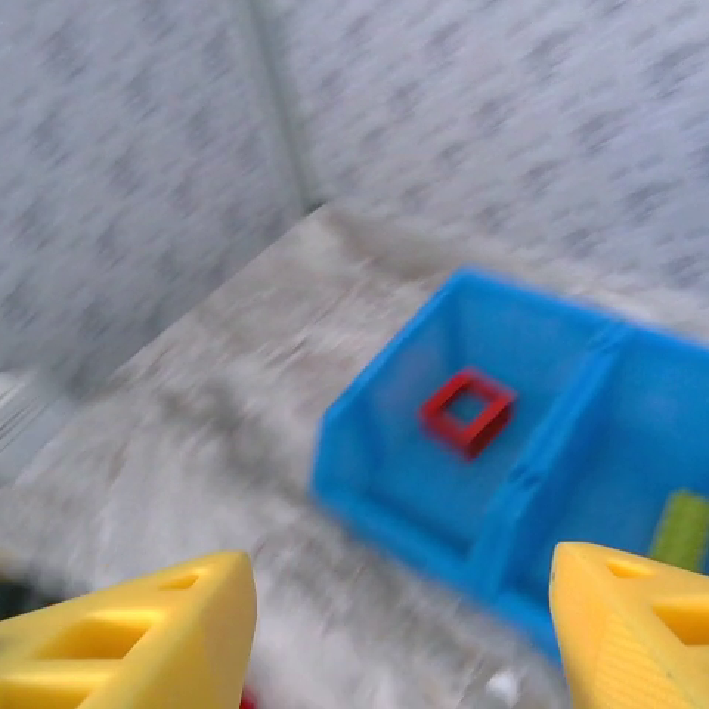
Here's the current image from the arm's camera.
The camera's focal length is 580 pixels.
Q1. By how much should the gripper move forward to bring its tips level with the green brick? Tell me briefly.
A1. 26.1 cm along the approach axis.

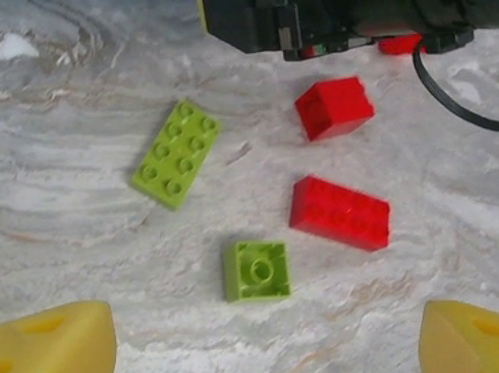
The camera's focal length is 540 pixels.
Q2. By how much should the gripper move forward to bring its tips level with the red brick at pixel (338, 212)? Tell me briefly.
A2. 21.4 cm along the approach axis.

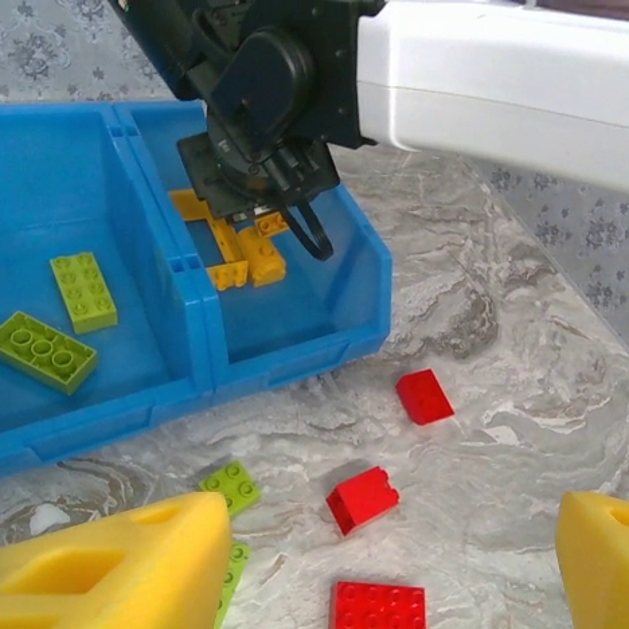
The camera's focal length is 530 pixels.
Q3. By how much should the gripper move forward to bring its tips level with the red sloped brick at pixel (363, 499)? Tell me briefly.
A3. 21.8 cm along the approach axis.

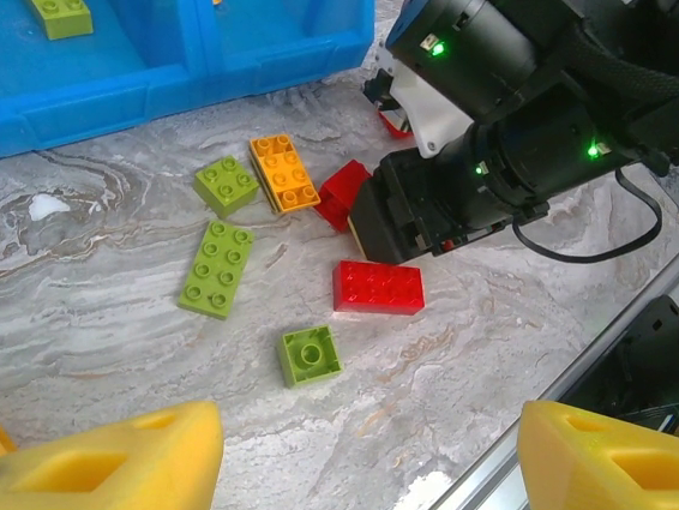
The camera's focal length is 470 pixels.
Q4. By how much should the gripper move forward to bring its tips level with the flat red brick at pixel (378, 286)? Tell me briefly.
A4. 22.2 cm along the approach axis.

